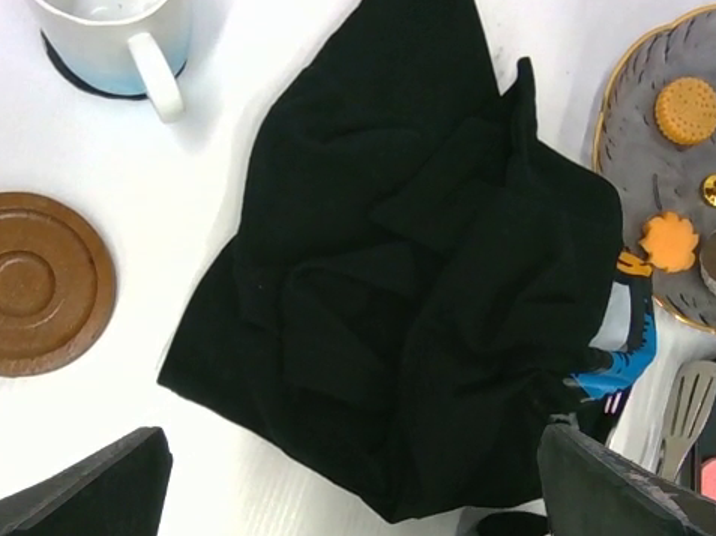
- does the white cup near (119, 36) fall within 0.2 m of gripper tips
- No.
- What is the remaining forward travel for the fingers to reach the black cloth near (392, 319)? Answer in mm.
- 173 mm.
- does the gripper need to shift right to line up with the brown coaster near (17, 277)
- No.
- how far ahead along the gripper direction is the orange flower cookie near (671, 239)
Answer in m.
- 0.269 m.
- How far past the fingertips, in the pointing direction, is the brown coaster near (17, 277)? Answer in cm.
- 20.3 cm.
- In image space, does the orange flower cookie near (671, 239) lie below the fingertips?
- No.
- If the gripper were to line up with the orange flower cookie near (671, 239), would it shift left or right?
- Right.
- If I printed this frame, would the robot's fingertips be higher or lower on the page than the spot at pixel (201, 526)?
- Higher.
